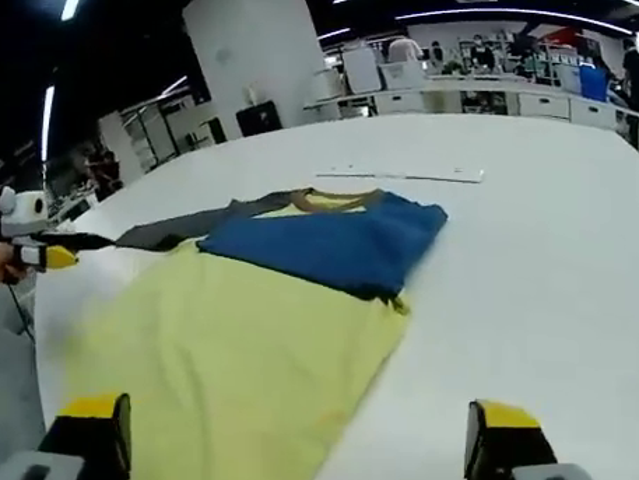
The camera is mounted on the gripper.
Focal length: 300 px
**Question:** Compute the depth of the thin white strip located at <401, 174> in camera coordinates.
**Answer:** approx. 445 mm

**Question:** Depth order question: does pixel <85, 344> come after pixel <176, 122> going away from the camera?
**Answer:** no

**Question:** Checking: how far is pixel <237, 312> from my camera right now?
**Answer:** approx. 251 mm

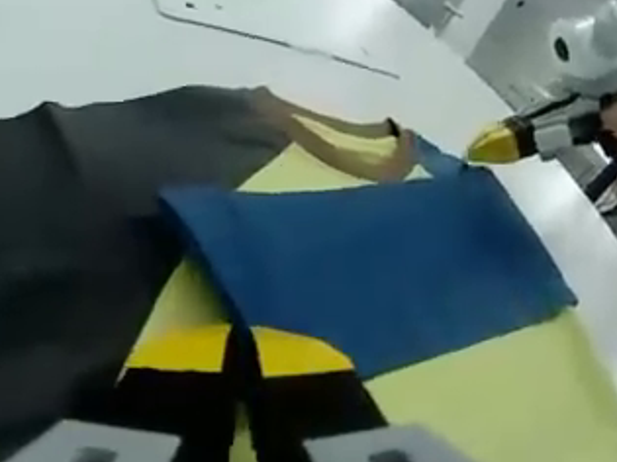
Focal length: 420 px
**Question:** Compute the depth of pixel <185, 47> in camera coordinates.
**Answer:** approx. 266 mm

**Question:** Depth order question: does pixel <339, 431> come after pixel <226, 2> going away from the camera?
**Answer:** no

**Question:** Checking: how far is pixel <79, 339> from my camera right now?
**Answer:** approx. 109 mm

